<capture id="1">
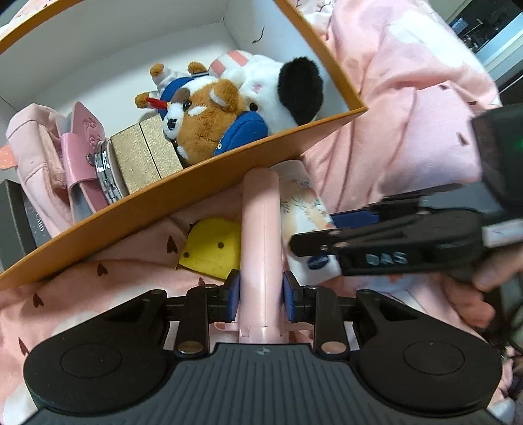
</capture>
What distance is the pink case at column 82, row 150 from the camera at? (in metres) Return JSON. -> {"estimate_m": 0.133}
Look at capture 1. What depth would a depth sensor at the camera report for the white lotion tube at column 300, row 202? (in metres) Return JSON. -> {"estimate_m": 0.219}
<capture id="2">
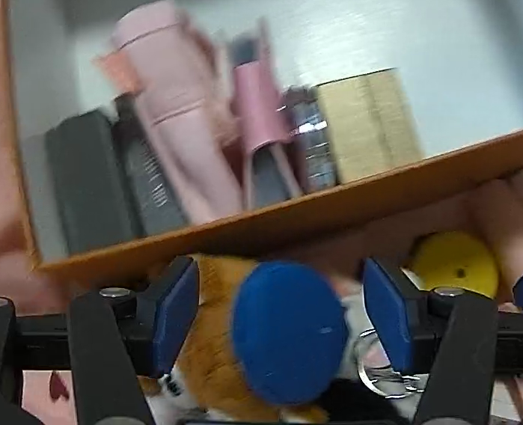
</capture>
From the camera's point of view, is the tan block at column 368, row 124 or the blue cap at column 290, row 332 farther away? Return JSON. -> {"estimate": "tan block"}
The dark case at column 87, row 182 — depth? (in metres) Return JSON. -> {"estimate_m": 0.257}
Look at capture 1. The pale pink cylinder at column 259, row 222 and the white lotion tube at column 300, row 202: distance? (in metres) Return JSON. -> {"estimate_m": 0.073}
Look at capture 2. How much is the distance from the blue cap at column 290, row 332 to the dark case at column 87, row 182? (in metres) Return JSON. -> {"estimate_m": 0.129}
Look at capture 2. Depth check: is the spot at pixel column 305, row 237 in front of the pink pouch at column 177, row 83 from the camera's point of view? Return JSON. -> {"estimate": false}
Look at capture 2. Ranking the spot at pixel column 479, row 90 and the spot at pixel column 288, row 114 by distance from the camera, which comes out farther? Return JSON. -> {"estimate": "spot at pixel column 479, row 90"}
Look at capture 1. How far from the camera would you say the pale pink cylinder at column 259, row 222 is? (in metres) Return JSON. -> {"estimate_m": 0.158}
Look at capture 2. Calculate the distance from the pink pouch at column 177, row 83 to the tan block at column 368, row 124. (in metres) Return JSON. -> {"estimate_m": 0.097}
